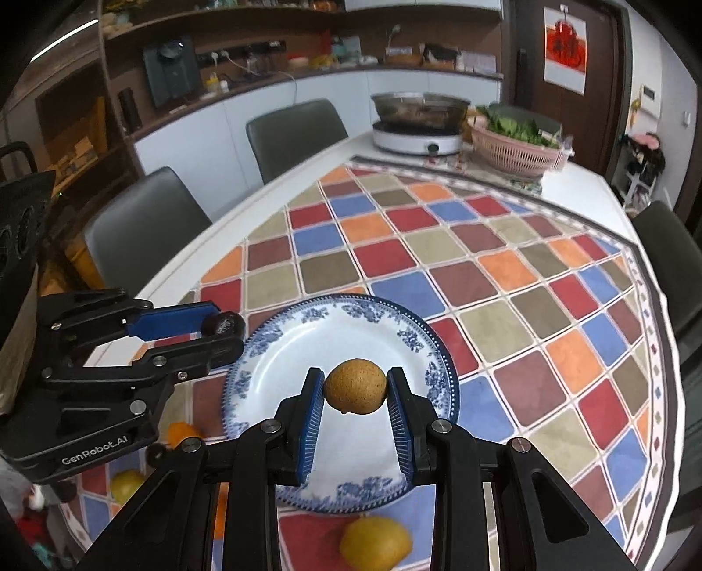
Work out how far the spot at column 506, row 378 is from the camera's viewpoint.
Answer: Approximately 0.228 meters
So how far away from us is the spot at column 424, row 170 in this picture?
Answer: Approximately 0.534 meters
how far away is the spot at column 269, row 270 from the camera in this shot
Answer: Approximately 0.359 meters
